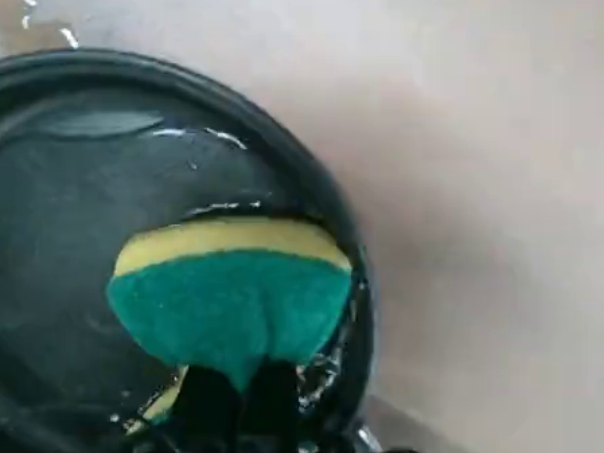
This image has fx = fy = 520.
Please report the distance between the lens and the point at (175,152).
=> 16.6 centimetres, roughly.
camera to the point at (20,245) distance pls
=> I'd estimate 17.5 centimetres.
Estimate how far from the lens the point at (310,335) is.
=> About 13.9 centimetres from the camera.
